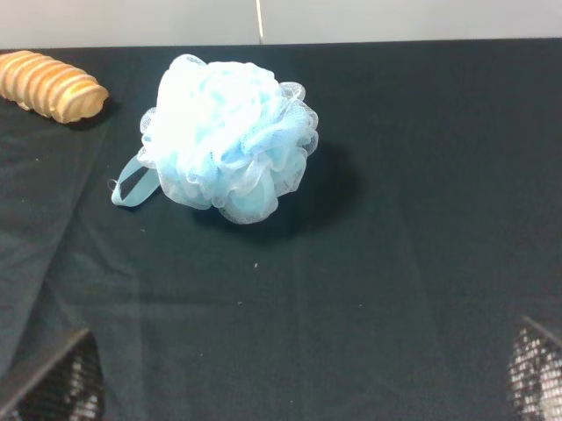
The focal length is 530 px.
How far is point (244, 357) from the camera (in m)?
0.40
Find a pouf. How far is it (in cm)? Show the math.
Position in the image: (229, 139)
Edges: (208, 207), (232, 61)
Size in the image = √((232 - 208)² + (207 - 61)²) = 148 px
Physical size ≈ 12.7 cm
Depth = focal length · physical size / size in the image = 530 · 12.7 / 148 = 45.5 cm
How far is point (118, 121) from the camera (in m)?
0.59
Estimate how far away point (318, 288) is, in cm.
44.0
